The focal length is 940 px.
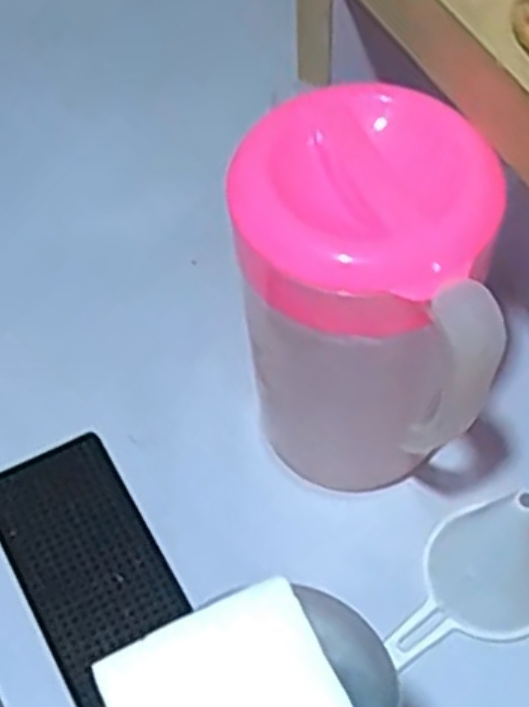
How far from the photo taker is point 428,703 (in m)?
0.609

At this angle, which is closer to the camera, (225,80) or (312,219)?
(312,219)

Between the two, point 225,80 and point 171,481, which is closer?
point 171,481

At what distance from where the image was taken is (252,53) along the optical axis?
3.131 feet

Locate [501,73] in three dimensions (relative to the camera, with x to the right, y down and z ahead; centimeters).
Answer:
(12.7, -14.7, 52.3)

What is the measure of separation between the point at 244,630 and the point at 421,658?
0.302 meters

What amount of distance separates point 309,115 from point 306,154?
0.080 feet

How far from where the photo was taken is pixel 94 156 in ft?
3.075

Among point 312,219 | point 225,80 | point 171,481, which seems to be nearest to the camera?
point 312,219

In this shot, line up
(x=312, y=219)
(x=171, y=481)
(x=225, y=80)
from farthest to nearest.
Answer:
(x=225, y=80), (x=171, y=481), (x=312, y=219)

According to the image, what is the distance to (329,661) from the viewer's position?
1.194 feet

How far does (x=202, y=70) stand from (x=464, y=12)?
1.471 feet

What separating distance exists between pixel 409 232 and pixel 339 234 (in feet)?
0.133

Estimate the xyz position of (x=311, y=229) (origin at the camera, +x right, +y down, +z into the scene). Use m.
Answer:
(0.027, -0.068, 0.546)

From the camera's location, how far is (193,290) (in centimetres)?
82.9

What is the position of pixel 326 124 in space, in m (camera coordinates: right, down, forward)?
(0.035, -0.122, 0.537)

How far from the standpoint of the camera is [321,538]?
0.708m

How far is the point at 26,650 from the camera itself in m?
0.725

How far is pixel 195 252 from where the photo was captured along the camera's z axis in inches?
33.20

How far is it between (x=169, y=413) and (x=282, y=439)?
0.098 m

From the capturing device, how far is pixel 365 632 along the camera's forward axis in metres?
0.373

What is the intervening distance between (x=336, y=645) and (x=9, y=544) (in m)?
0.389
